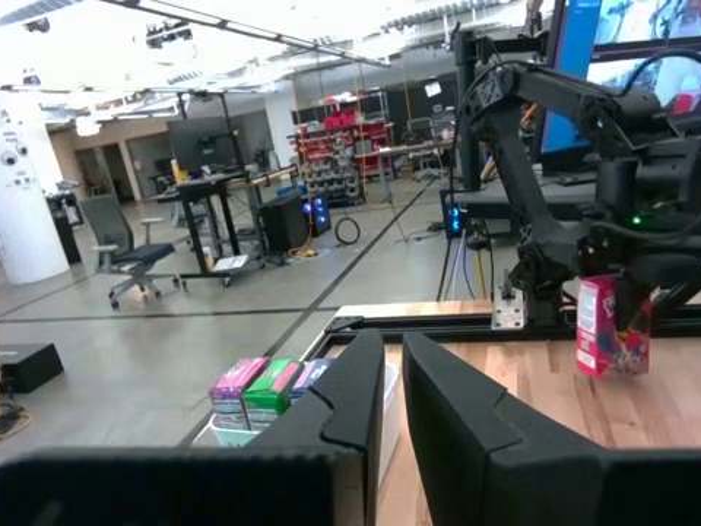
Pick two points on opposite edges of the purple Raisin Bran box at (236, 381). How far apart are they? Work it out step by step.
Real span ≈ 7.5 cm
Edge pixels: (224, 426), (244, 357)
Span in pixels = √((244 − 224)² + (426 − 357)²) = 72 px
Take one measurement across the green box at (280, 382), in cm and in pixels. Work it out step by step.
Real span ≈ 7.7 cm
Edge pixels: (248, 419), (299, 362)
Span in pixels = √((299 − 248)² + (419 − 362)²) = 76 px
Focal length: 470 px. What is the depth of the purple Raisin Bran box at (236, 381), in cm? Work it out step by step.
Distance = focal length × real span ÷ span in pixels = 470 × 7.5 ÷ 72 = 49.0 cm
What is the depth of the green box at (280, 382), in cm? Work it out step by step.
Distance = focal length × real span ÷ span in pixels = 470 × 7.7 ÷ 76 = 47.6 cm
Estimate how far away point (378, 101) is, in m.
4.826
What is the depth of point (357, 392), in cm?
7.5
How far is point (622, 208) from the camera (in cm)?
48.7
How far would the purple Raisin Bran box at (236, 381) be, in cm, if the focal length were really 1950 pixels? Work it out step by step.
Distance = focal length × real span ÷ span in pixels = 1950 × 7.5 ÷ 72 = 203.1 cm
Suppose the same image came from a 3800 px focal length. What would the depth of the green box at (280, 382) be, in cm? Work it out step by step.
Distance = focal length × real span ÷ span in pixels = 3800 × 7.7 ÷ 76 = 385.0 cm
